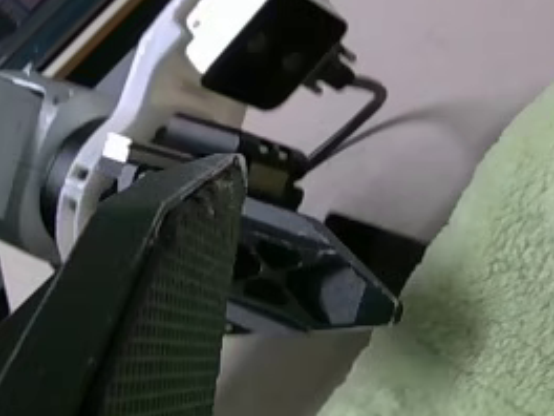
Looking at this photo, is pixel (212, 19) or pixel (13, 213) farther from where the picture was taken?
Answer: Pixel (13, 213).
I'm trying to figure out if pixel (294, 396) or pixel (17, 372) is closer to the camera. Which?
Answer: Pixel (17, 372).
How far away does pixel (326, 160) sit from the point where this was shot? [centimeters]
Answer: Roughly 37.2 cm.
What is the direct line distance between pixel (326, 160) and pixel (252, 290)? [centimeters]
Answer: Roughly 16.1 cm.
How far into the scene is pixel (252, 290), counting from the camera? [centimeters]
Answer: Roughly 21.9 cm.
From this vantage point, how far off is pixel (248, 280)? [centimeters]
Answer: Roughly 22.0 cm.
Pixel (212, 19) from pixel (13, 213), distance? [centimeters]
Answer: Roughly 9.9 cm.
